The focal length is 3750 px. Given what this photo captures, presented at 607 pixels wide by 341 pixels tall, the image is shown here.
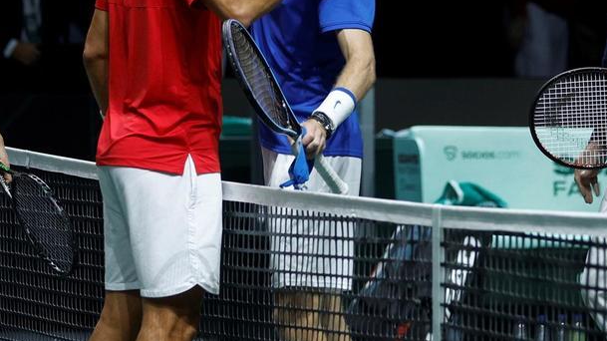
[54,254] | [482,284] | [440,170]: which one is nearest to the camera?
[482,284]

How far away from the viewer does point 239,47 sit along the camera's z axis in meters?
9.88

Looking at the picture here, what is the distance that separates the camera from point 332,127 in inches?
409

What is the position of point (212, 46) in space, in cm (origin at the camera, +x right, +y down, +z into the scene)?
(-25, -35, 1054)

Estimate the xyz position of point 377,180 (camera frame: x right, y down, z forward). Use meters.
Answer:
(0.40, 0.06, 20.39)

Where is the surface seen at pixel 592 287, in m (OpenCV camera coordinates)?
(0.67, 0.27, 8.74)

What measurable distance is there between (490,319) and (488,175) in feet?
35.9

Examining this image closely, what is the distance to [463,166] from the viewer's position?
66.5 feet

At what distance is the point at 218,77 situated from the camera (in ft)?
35.0

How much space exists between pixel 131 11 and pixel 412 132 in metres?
10.1

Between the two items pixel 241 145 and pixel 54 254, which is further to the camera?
pixel 241 145

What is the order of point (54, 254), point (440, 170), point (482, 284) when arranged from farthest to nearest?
point (440, 170), point (54, 254), point (482, 284)

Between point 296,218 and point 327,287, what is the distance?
300 mm

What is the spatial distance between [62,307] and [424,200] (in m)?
7.39

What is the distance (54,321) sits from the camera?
12966mm

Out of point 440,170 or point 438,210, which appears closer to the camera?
point 438,210

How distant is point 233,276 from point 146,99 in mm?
1159

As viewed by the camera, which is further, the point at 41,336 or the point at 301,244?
the point at 41,336

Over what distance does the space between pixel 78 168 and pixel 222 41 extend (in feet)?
7.32

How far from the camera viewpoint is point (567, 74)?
1143 centimetres

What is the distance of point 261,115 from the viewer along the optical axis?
10103 millimetres

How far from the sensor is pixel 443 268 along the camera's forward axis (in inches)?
374

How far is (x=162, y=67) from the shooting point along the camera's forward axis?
1026cm
